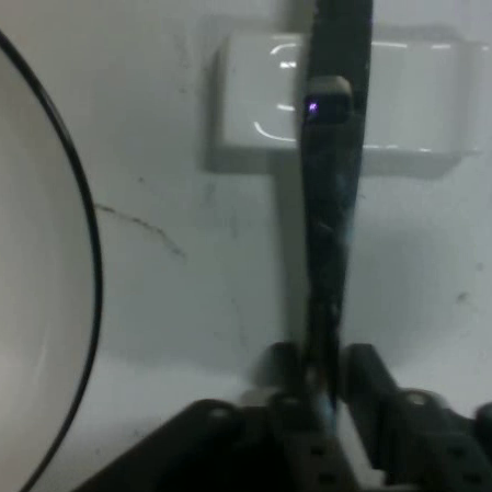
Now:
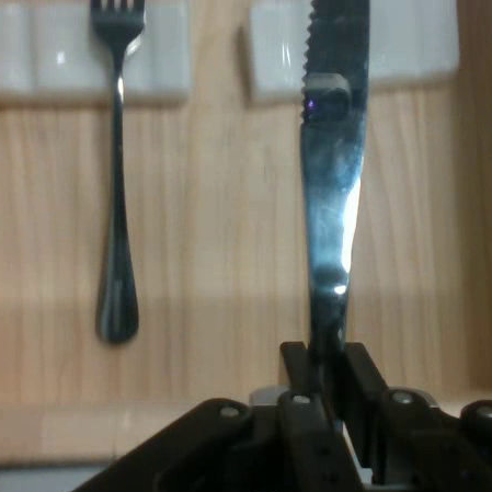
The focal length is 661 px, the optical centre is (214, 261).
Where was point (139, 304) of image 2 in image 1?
out of view
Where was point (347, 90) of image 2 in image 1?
moved
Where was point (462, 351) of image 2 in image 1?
out of view
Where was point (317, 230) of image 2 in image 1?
moved
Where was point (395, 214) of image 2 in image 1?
out of view
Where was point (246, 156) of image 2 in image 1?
out of view
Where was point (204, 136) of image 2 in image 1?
out of view
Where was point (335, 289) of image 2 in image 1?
moved
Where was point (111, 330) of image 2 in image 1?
out of view
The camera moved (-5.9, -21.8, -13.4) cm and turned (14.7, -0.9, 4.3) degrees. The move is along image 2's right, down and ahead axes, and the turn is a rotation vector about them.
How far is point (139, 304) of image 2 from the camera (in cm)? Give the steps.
In image 1: out of view, so can't triangulate
Depth ≈ 34.7 cm
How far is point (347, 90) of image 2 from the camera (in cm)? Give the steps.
In image 1: it moved, so can't triangulate
Depth ≈ 16.1 cm
